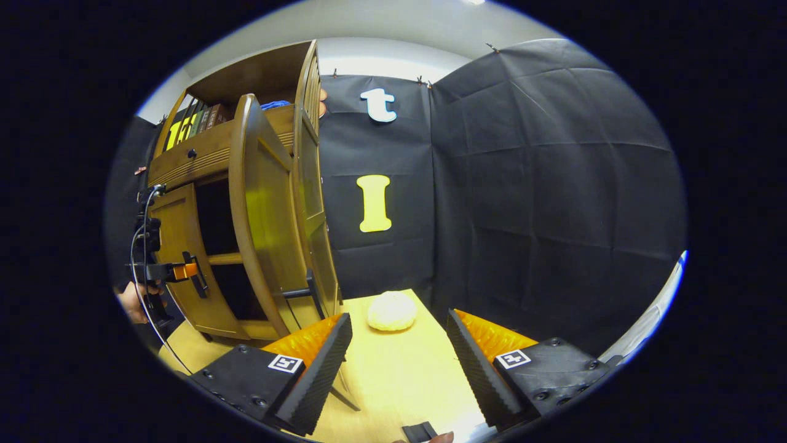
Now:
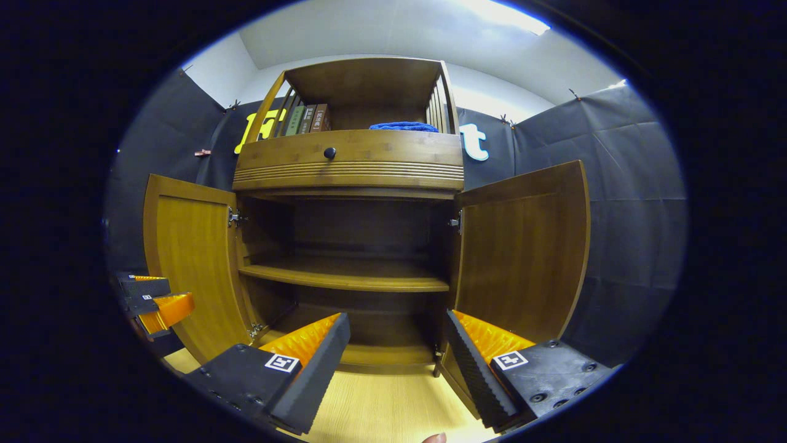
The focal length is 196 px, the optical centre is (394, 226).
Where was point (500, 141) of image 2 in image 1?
[413, 101]
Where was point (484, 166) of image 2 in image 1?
[392, 126]
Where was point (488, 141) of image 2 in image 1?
[398, 102]
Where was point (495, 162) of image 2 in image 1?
[406, 121]
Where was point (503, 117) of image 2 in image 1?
[419, 78]
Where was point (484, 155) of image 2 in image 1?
[391, 116]
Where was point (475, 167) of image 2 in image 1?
[379, 129]
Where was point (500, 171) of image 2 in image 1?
[411, 129]
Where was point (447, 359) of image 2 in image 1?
hidden
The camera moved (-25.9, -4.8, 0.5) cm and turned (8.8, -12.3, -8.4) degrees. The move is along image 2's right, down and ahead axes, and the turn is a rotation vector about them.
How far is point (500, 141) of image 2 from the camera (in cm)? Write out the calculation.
Match in image 1: (413, 101)
Lens distortion: too large to triangulate
Depth ≈ 110.7 cm
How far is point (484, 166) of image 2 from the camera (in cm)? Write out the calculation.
Match in image 1: (392, 126)
Lens distortion: too large to triangulate
Depth ≈ 106.7 cm
